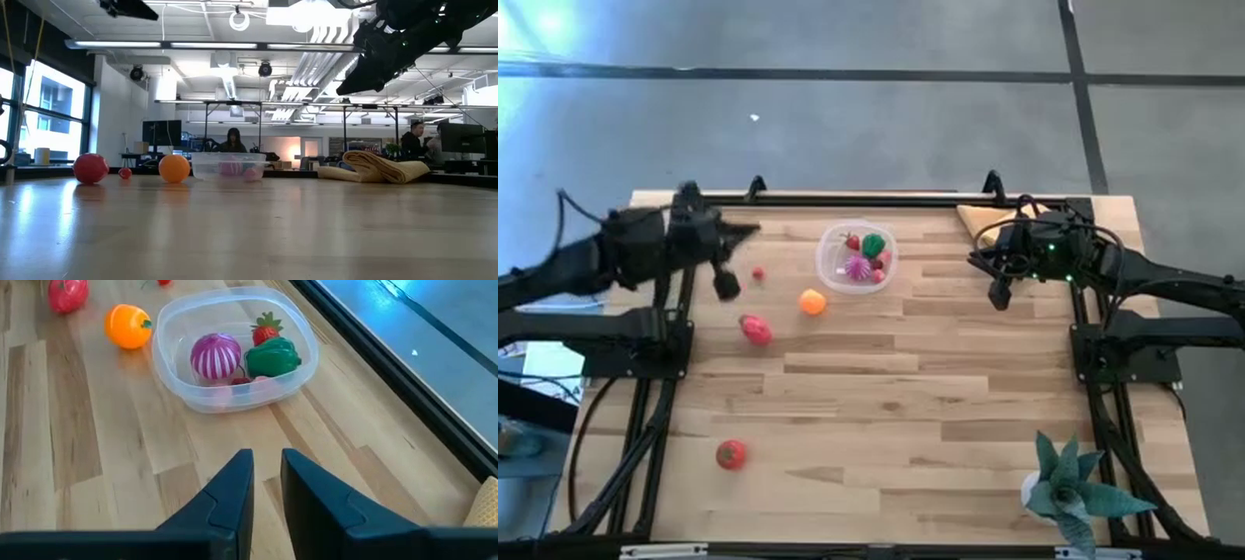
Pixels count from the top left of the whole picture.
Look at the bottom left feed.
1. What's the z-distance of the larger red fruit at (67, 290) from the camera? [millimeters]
429 mm
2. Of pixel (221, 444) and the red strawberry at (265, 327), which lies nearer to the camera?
pixel (221, 444)
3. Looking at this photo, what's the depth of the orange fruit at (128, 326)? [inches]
15.0 in
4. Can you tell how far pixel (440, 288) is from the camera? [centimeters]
214.0 cm
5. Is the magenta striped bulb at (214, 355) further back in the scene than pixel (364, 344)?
no
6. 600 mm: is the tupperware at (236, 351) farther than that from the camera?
no
